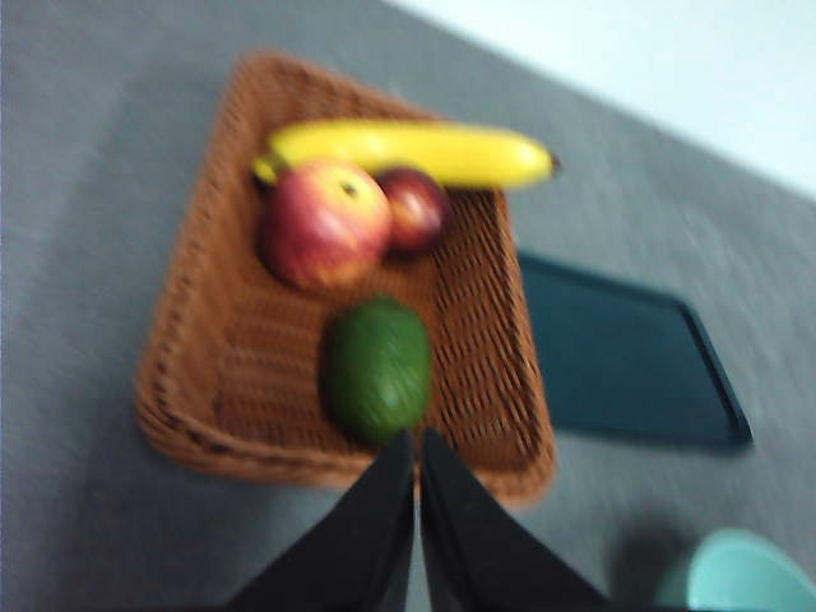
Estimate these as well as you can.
Which is closer to the gripper's jaws: the yellow banana at (409, 151), or the brown wicker basket at (203, 384)? The brown wicker basket.
Lateral shift needed to align the end effector with the dark green avocado at (378, 367)? Give it in mm. Don't use digits. Twenty millimetres to the left.
